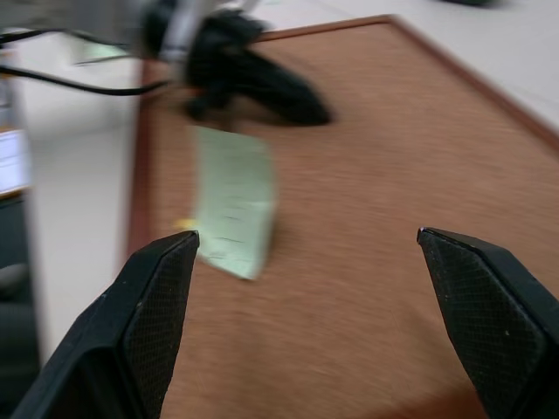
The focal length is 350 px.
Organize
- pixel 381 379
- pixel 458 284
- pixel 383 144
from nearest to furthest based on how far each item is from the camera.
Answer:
pixel 458 284, pixel 381 379, pixel 383 144

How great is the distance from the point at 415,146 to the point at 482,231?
0.076 m

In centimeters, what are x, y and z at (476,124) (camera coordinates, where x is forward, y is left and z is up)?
(24.5, -14.3, 6.0)

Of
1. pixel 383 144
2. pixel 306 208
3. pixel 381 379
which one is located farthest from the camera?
pixel 383 144

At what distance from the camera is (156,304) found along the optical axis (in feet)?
0.225

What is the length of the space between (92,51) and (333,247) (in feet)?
1.212

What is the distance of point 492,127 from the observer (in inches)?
9.55

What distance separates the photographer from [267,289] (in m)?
0.164

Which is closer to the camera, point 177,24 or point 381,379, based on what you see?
point 381,379

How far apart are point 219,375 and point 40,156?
0.741ft

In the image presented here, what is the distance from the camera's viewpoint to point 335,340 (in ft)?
0.478

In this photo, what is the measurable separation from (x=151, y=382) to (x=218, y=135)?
0.125 meters

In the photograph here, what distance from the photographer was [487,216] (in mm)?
188

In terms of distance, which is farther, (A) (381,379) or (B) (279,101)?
(B) (279,101)

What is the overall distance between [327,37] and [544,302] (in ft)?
1.163

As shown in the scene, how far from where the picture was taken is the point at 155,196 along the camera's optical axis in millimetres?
210

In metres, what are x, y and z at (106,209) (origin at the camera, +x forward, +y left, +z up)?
(0.215, 0.105, -0.001)

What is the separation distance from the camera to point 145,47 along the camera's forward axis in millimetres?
232

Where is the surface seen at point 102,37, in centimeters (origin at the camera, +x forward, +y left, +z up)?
(23.1, 11.6, 11.5)

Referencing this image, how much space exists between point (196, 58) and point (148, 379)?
0.205 meters

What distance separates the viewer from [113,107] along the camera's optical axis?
0.296 m

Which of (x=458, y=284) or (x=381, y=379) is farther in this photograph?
(x=381, y=379)

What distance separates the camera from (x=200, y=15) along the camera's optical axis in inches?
8.36
